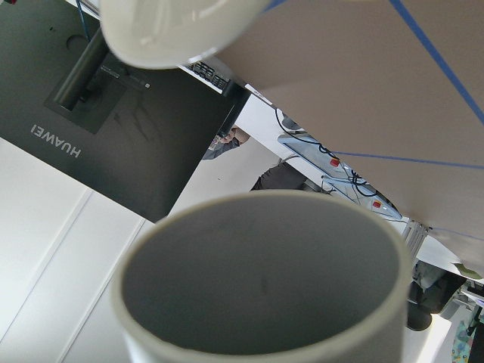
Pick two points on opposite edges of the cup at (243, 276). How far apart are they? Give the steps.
Real size ≈ 8.7 cm
Edge pixels: (114, 276), (410, 276)
Size in pixels = 410 - 114 = 296 px
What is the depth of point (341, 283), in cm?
13.7
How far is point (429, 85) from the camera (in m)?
0.436
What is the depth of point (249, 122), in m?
1.337
